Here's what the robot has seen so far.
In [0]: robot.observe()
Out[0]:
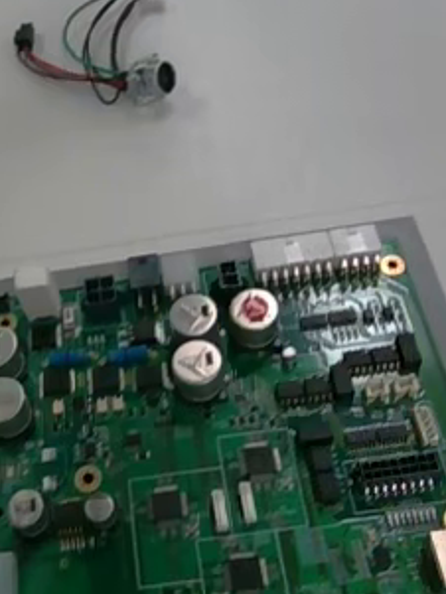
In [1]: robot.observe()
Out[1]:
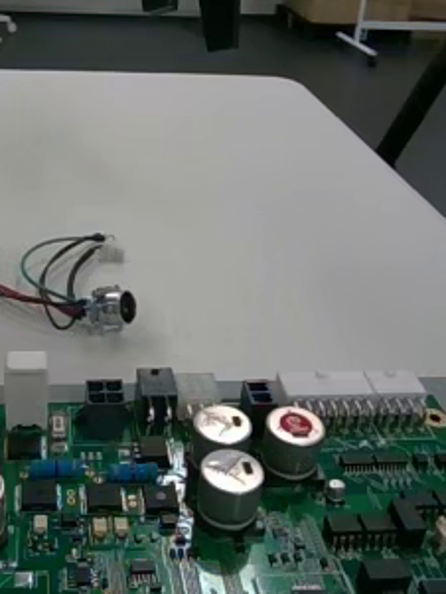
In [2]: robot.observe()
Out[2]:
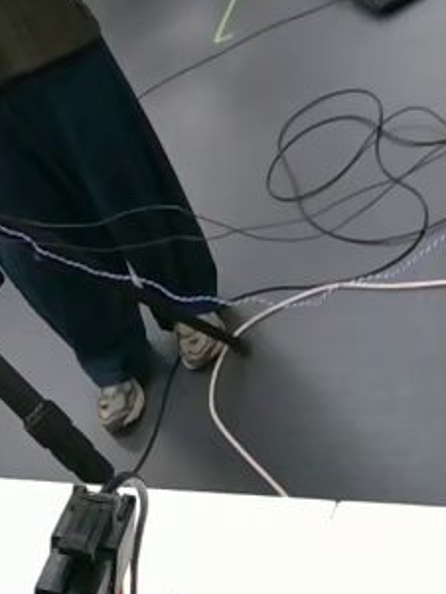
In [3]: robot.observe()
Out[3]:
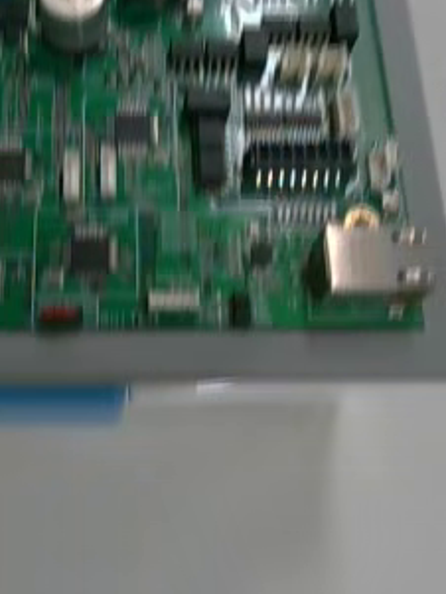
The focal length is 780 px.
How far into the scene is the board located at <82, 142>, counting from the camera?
Along the camera's viewing axis, the board located at <82, 142> is 0.202m out.
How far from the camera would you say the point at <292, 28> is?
The image puts the point at <292, 28> at a depth of 0.217m.
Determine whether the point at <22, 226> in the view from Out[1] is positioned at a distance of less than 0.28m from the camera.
nope
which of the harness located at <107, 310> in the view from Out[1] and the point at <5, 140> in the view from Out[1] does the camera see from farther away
Of the harness located at <107, 310> in the view from Out[1] and the point at <5, 140> in the view from Out[1], the more remote from the camera is the point at <5, 140> in the view from Out[1].
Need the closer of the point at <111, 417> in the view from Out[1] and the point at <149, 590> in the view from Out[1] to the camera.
Of the point at <111, 417> in the view from Out[1] and the point at <149, 590> in the view from Out[1], nearest the camera position is the point at <149, 590> in the view from Out[1].
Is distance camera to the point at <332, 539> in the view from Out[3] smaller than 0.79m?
yep
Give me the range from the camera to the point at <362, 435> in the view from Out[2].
The range from the camera to the point at <362, 435> in the view from Out[2] is 1.503m.
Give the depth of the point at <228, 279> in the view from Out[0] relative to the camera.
The range from the camera to the point at <228, 279> in the view from Out[0] is 0.299m.
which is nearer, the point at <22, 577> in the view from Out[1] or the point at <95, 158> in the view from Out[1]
Between the point at <22, 577> in the view from Out[1] and the point at <95, 158> in the view from Out[1], the lens is nearest to the point at <22, 577> in the view from Out[1].
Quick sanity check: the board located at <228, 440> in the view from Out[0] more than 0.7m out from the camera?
nope
